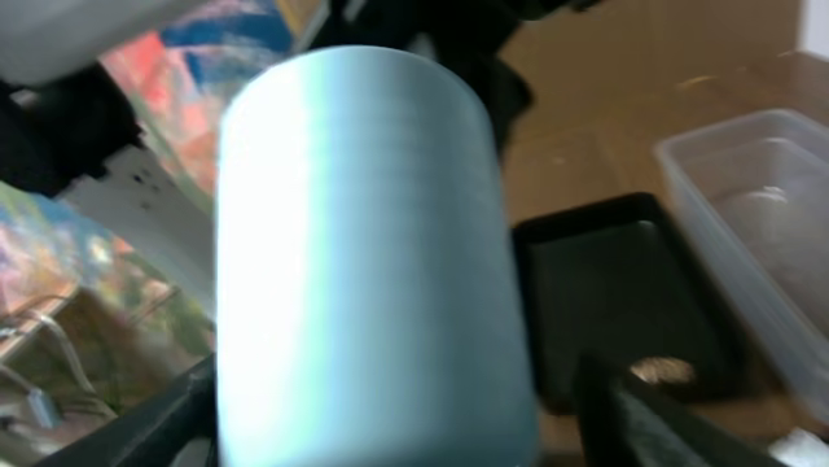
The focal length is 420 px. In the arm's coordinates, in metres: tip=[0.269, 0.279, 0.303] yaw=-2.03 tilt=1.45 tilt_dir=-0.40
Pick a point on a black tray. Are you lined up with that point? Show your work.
Black tray: pixel (623, 300)
Where the gripper would land if it went straight down: (409, 385)
Error right in the picture ≈ 0.117 m
Error up in the picture ≈ 0.290 m
Picture right, in the arm's axes = (cos(yaw), sin(yaw)) = (cos(-2.03), sin(-2.03)) = (-0.443, -0.896)
Picture up, in the arm's axes = (-sin(yaw), cos(yaw)) = (0.896, -0.443)
Move = error right * picture right + error up * picture up = 0.117 * (-0.443, -0.896) + 0.290 * (0.896, -0.443) = (0.208, -0.233) m
Target = tip + move = (0.269, 0.279) + (0.208, -0.233) = (0.477, 0.046) m
Distance to move = sqrt(0.208^2 + (-0.233)^2) = 0.312 m
Lined up (within 0.02 m)? 0.312 >= 0.02, so no
